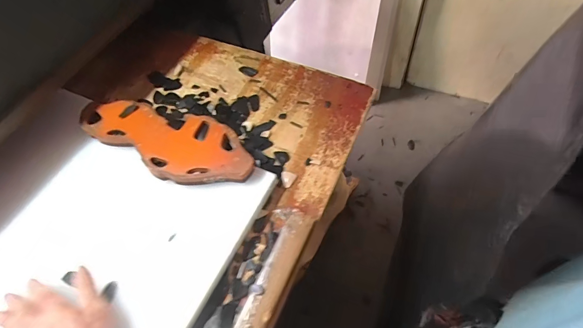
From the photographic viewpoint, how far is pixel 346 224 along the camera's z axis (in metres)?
1.40

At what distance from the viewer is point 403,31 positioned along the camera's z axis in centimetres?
155.1

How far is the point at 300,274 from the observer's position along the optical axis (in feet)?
4.28

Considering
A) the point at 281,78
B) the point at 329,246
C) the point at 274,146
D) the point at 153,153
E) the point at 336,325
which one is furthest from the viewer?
the point at 329,246

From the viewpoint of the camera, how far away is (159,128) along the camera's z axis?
1.774ft

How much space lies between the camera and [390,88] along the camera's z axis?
1.77m

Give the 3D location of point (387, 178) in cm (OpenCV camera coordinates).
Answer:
(42.1, 6.2, 152.5)

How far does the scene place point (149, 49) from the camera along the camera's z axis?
69.1 centimetres

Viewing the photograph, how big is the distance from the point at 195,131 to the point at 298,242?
9.18 inches

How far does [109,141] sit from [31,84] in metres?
0.37

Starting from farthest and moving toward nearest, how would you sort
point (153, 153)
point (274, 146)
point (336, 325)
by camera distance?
point (336, 325), point (274, 146), point (153, 153)

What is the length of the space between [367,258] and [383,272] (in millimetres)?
77

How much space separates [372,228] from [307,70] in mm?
907

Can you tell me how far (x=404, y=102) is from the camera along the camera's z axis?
1.69 meters

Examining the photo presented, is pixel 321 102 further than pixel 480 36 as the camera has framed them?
No

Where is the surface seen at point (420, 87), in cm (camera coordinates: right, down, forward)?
(64.4, -38.2, 173.4)

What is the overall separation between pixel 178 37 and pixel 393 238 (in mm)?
1048

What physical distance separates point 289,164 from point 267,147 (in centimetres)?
4.9

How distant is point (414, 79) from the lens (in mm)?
1718

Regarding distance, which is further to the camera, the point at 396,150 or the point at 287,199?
the point at 396,150

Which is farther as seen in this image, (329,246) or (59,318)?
(329,246)

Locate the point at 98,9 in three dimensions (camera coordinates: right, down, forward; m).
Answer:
(-0.386, -0.308, 0.694)

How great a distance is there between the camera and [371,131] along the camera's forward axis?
1.63 metres
